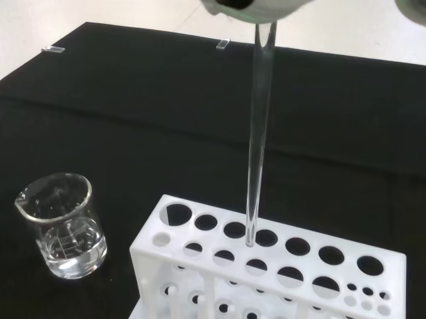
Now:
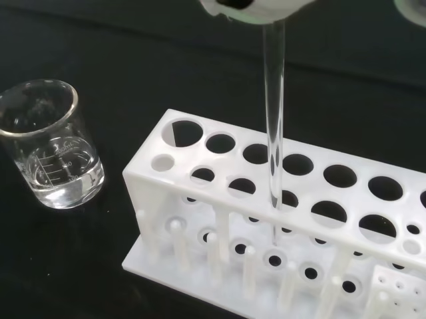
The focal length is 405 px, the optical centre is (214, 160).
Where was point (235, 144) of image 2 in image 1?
[217, 222]
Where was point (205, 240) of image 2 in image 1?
[195, 302]
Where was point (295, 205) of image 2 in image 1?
[265, 271]
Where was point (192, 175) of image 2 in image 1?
[185, 248]
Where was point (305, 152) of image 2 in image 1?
[272, 228]
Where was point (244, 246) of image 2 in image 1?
[226, 305]
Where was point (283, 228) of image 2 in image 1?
[257, 290]
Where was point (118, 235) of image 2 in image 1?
[120, 300]
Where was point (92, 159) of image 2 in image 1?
[97, 236]
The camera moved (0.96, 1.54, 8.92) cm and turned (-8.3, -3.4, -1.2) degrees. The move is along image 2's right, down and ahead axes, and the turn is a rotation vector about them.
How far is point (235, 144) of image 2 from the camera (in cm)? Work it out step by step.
Same point in image 1: (217, 222)
Lens distortion: small
Without the rotation = (217, 222) rotated by (8.3, 3.4, 1.2) degrees = (240, 163)
Shift in y = 163 - 144 = 19 px
Pixels from centre = 163 - 160 = 3 px
Depth = (focal length · move down - pixels from centre · move ahead) / shift = (405 · 1.54 - 3 · 8.92) / 19 = (623.7 - 26.76) / 19 = 596.94 / 19 = 31.4 cm
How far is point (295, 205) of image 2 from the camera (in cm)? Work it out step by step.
Same point in image 1: (265, 271)
Lens distortion: small
Without the rotation = (265, 271) rotated by (8.3, 3.4, 1.2) degrees = (286, 212)
Shift in x = 286 - 295 = -9 px, too small to triangulate
Estimated depth ≈ 27.2 cm
